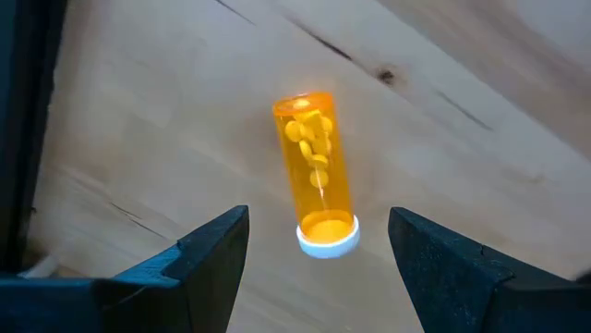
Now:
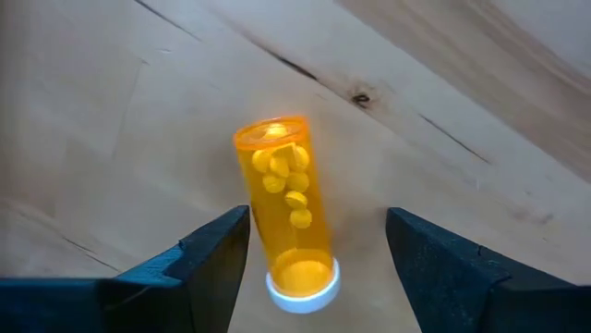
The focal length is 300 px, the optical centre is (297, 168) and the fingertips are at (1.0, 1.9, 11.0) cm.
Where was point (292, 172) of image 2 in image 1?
[317, 138]
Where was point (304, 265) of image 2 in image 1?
[327, 222]
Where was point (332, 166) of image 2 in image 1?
[358, 134]
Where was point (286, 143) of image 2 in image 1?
[313, 110]
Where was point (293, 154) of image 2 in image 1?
[319, 122]
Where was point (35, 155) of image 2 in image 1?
[97, 128]
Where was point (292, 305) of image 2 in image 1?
[316, 251]
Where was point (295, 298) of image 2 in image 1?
[319, 244]
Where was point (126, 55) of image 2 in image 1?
[188, 36]
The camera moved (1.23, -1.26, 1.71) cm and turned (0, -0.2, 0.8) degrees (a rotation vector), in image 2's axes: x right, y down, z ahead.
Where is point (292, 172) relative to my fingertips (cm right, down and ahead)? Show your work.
Match in image 1: (317, 138)
Lens distortion: small
Corrected for the turn = (317, 138) rotated by (0, 0.2, -0.8) degrees = (318, 138)
Shift in y = 138 - 172 = -34 px
Pixels from centre = 138 - 168 = -30 px
Depth = (focal length × move down - pixels from centre × move ahead) / shift = (300 × (-1.26) - (-30) × 1.71) / (-34) = (-378 - (-51.3)) / (-34) = -326.7 / (-34) = 9.6 cm
Right of the camera = (x - centre x) × depth / focal length = (292 - 297) × 9.6 / 300 = -0.2 cm
Down from the camera = (y - centre y) × depth / focal length = (172 - 168) × 9.6 / 300 = 0.1 cm
Offset = (right, down, depth) - fingertips = (-0.2, 0.1, 9.6) - (1.0, 1.9, 11.0) = (-1.2, -1.8, -1.4) cm
Between the fingers? no
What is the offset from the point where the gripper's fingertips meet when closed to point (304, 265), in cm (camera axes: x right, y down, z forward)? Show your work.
Match in image 1: (327, 222)
Lens distortion: small
Corrected for the turn = (327, 222) rotated by (0, 0.2, -0.8) degrees = (329, 222)
Shift in y = 222 - 265 = -43 px
Pixels from centre = 222 - 168 = 54 px
Depth = (focal length × move down - pixels from centre × move ahead) / shift = (300 × (-1.26) - 54 × 1.71) / (-43) = (-378 - 92.34) / (-43) = -470.34 / (-43) = 10.9 cm
Right of the camera = (x - centre x) × depth / focal length = (304 - 297) × 10.9 / 300 = 0.3 cm
Down from the camera = (y - centre y) × depth / focal length = (265 - 168) × 10.9 / 300 = 3.5 cm
Offset = (right, down, depth) - fingertips = (0.3, 3.5, 10.9) - (1.0, 1.9, 11.0) = (-0.7, 1.6, -0.1) cm
Between the fingers? maybe
